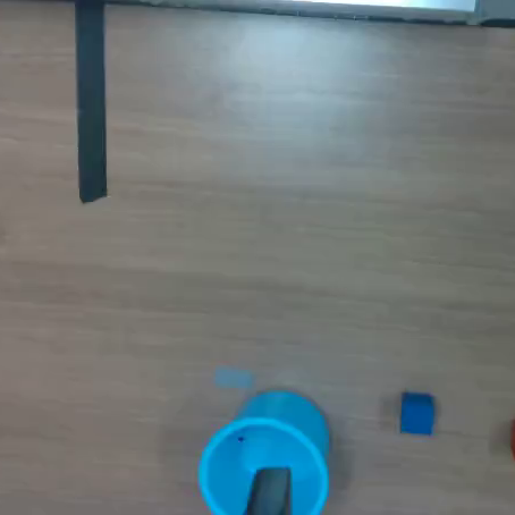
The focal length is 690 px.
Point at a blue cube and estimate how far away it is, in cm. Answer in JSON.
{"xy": [419, 407], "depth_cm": 55.6}
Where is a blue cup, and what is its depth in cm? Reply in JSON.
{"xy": [290, 429], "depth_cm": 52.0}
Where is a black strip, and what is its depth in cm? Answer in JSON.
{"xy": [89, 9], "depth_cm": 54.3}
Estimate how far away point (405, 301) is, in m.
0.57
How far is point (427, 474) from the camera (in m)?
0.59
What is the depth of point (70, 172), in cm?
57.1
